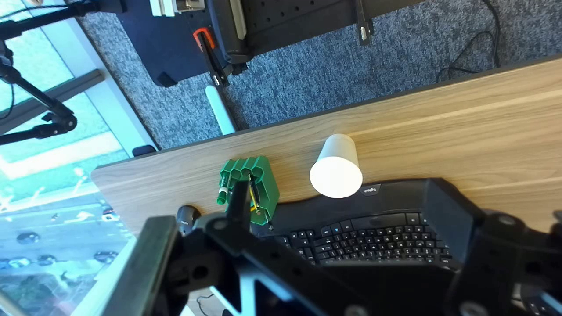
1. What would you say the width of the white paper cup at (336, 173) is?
84 mm
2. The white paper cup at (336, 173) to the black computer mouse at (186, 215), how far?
451 mm
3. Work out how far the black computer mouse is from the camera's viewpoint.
828 mm
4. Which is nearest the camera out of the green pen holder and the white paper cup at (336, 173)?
The white paper cup
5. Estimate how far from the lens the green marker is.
658 mm
